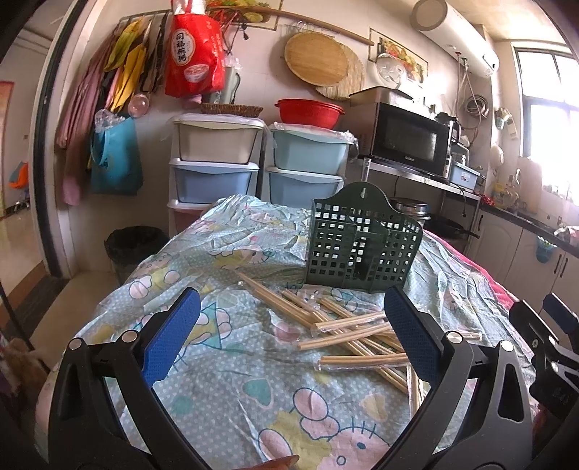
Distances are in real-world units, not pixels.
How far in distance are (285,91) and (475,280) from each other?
3.749ft

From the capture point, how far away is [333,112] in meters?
0.809

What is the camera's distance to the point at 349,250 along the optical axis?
31.5 centimetres

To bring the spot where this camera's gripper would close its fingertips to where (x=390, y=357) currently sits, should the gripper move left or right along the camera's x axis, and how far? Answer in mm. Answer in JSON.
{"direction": "right", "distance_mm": 106}

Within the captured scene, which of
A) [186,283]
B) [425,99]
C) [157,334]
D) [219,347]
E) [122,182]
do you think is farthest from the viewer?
[425,99]

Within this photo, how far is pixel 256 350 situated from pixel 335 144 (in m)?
0.791

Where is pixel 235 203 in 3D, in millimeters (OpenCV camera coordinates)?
(-165, -82, 671)

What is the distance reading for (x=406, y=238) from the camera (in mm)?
306

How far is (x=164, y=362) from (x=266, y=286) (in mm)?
251

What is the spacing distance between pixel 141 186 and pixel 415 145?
134.1cm

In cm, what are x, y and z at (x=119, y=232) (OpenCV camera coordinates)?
(-85.4, 1.2, 89.3)

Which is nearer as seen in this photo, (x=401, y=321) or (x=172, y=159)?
(x=401, y=321)

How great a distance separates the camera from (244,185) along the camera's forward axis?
2.746 feet

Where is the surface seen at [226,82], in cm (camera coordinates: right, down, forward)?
(-29.4, -69.7, 85.9)

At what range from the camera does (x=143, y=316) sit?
0.631 ft

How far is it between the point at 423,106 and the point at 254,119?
1.336 meters

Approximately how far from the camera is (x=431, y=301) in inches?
12.18

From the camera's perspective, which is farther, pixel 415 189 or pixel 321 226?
pixel 415 189

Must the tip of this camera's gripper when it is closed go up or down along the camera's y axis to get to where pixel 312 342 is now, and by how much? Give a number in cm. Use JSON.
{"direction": "down", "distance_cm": 7.7}

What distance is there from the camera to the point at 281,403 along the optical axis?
5.77 inches

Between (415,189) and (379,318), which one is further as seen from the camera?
(415,189)

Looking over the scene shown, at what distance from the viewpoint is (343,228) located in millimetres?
305

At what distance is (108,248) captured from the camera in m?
0.756

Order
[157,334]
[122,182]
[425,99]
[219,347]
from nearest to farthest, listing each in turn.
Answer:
[157,334] < [219,347] < [122,182] < [425,99]

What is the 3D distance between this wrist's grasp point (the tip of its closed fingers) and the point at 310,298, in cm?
18.6

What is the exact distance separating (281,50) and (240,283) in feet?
3.923

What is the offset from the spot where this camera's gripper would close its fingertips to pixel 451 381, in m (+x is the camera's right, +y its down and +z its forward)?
(0.048, 0.010, -0.090)
